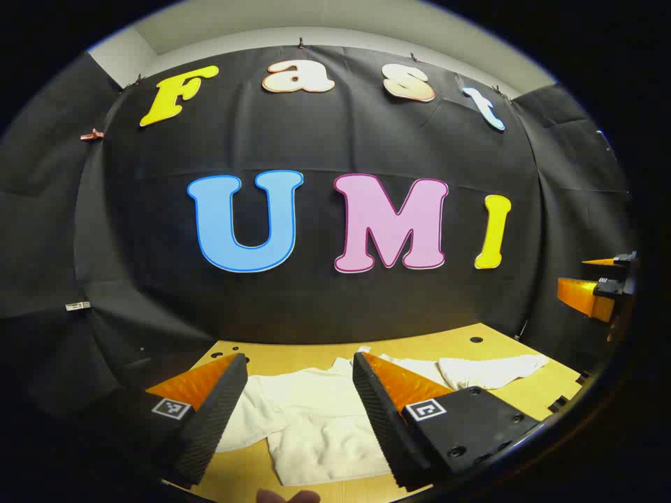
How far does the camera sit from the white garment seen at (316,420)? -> 0.350 m
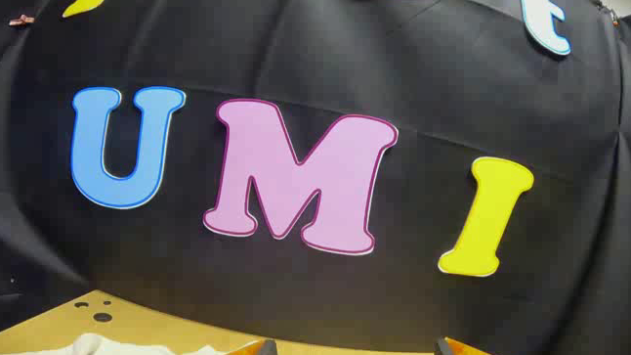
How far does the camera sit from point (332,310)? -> 0.679 m
